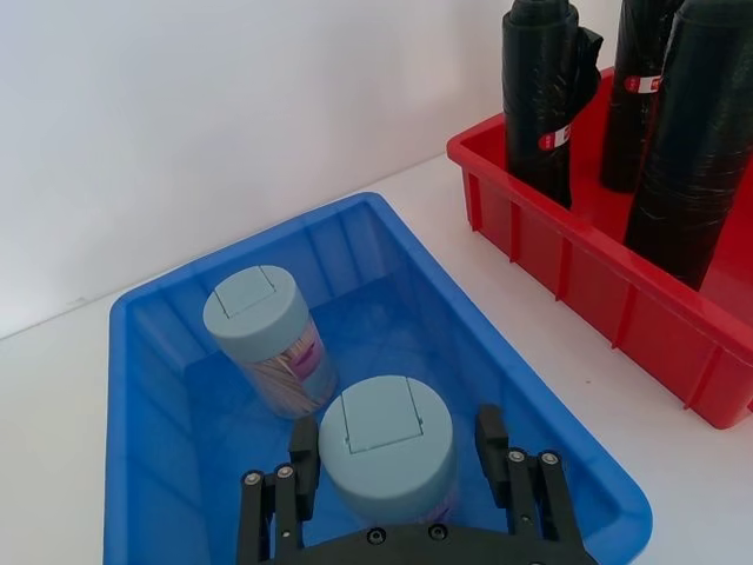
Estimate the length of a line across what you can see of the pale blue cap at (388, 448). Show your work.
Physical size ≈ 4.7 cm
Edges: (321, 456), (454, 442)
Size in the image = √((454 - 321)² + (456 - 442)²) = 134 px
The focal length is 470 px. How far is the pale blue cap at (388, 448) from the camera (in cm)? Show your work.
Distance = focal length × physical size / size in the image = 470 × 4.7 / 134 = 16.5 cm
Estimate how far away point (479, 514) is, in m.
0.213
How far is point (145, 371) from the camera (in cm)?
24.6
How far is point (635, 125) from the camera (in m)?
0.314
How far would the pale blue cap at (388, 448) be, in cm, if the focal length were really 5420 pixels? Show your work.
Distance = focal length × physical size / size in the image = 5420 × 4.7 / 134 = 190.1 cm
